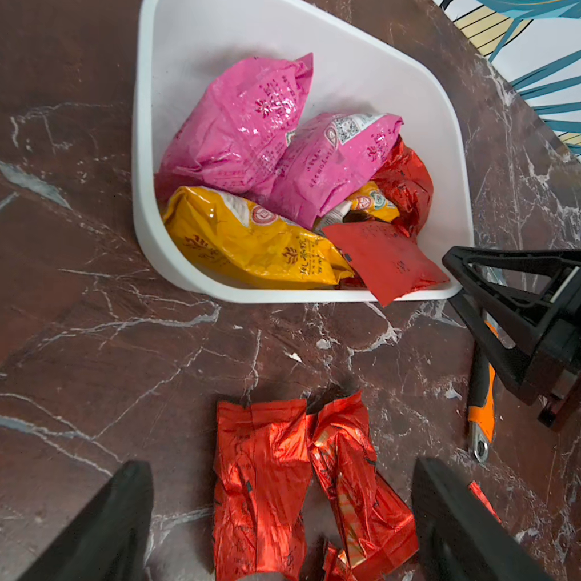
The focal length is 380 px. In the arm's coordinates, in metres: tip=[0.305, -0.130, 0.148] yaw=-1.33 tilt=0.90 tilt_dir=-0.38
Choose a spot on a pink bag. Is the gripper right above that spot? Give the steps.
Pink bag: at (227, 148)
Where the gripper would land: (129, 408)
Offset right in the picture ≈ 0.025 m
Offset up in the picture ≈ 0.124 m
Picture right, in the arm's axes = (cos(yaw), sin(yaw)) = (cos(-1.33), sin(-1.33)) = (0.238, -0.971)
Picture up, in the arm's axes = (-sin(yaw), cos(yaw)) = (0.971, 0.238)
Move = offset right · picture right + offset up · picture up = 0.025 · (0.238, -0.971) + 0.124 · (0.971, 0.238) = (0.126, 0.005) m
Target = tip + move = (0.305, -0.130) + (0.126, 0.005) = (0.431, -0.125) m
Distance to move = √(0.126² + 0.005²) = 0.126 m
Lined up (within 0.02 m)? 0.126 ≥ 0.02, so no
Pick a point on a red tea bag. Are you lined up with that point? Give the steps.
Red tea bag: at (261, 464)
Where the gripper would land: (129, 408)
Offset right in the picture ≈ 0.065 m
Offset up in the picture ≈ -0.029 m
Picture right, in the arm's axes = (cos(yaw), sin(yaw)) = (cos(-1.33), sin(-1.33)) = (0.238, -0.971)
Picture up, in the arm's axes = (-sin(yaw), cos(yaw)) = (0.971, 0.238)
Move = offset right · picture right + offset up · picture up = 0.065 · (0.238, -0.971) + (-0.029) · (0.971, 0.238) = (-0.013, -0.070) m
Target = tip + move = (0.305, -0.130) + (-0.013, -0.070) = (0.292, -0.200) m
Distance to move = √((-0.013)² + (-0.070)²) = 0.071 m
Lined up (within 0.02 m)? 0.071 ≥ 0.02, so no
